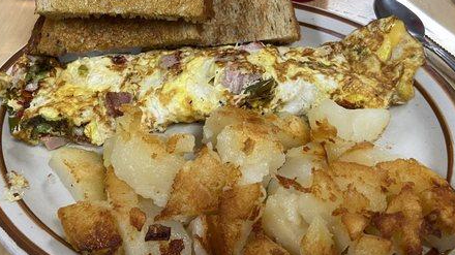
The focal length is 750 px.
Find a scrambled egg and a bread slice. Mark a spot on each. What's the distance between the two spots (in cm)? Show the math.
Scrambled egg: pixel (209, 83), depth ≈ 37.5 cm
Bread slice: pixel (230, 22), depth ≈ 42.8 cm
Difference in the image plane ≈ 3.8 cm
Depth difference = 42.8 − 37.5 = 5.3 cm
Distance = √(difference in the image plane² + depth difference²) = √(3.8² + 5.3²) = 6.5 cm
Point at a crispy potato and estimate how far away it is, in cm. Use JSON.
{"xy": [270, 122], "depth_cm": 34.9}
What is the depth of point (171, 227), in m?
0.304
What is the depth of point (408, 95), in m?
0.387
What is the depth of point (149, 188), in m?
0.315
